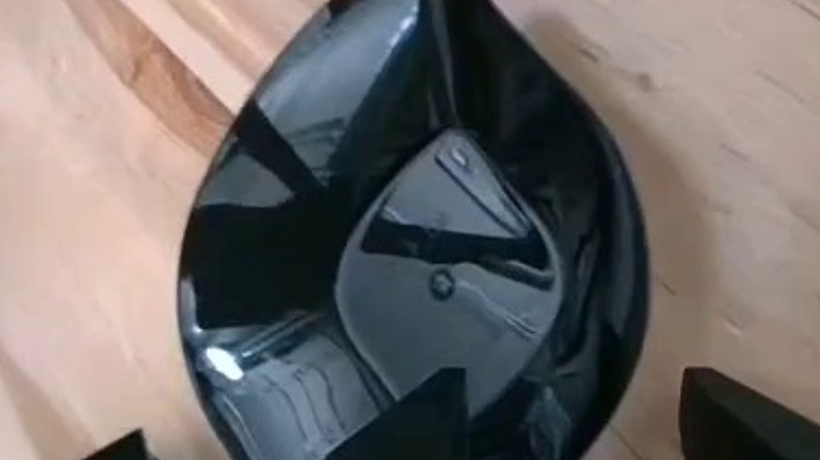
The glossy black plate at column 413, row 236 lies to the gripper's left.
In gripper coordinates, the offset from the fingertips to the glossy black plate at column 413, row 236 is 0.026 m to the left, 0.024 m up and 0.005 m forward.
